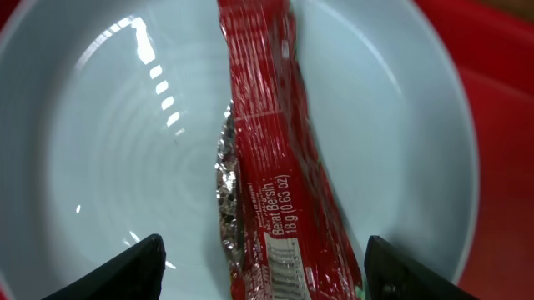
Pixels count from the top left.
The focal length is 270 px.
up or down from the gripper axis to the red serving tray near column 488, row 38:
Up.
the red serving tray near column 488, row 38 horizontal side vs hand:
Right.
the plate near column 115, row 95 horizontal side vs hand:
Left.
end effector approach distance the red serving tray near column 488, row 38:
0.03 m.
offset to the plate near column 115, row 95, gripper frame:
0.06 m to the left, 0.04 m up and 0.04 m forward.
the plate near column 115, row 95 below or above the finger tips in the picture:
Above.
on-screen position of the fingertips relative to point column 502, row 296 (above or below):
Above.
